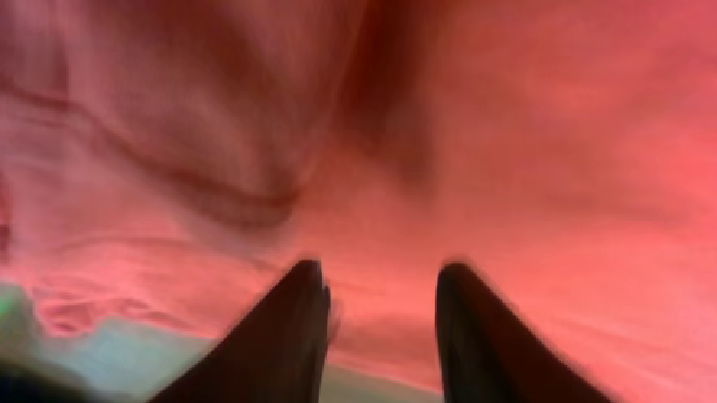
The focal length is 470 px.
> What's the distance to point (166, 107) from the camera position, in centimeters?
15.3 centimeters.
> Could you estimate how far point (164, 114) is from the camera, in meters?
0.155 meters.
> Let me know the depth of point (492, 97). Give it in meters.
0.121 meters.
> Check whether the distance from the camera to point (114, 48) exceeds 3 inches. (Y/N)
Y.
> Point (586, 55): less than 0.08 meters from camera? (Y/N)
N.
